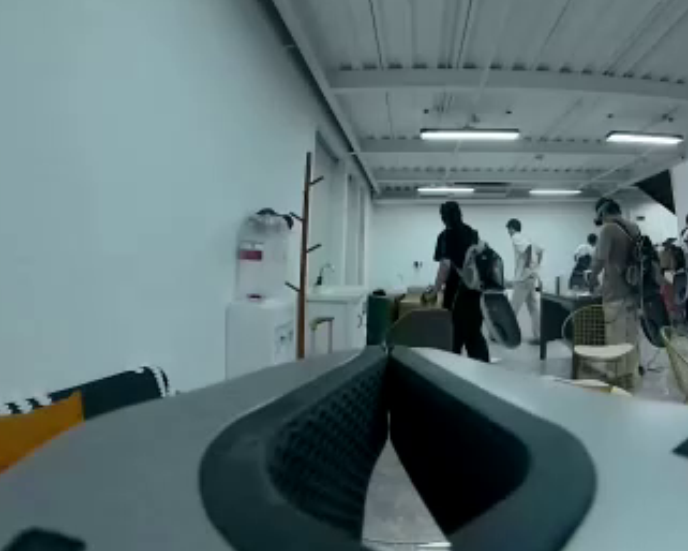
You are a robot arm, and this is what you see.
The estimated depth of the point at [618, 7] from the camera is 1.3 m.
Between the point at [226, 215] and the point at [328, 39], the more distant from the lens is the point at [328, 39].
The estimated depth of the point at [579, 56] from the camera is 2.0 m.
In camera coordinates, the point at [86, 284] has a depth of 0.9 m.
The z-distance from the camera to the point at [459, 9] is 1.7 m.
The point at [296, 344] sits 2.0 m from the camera.
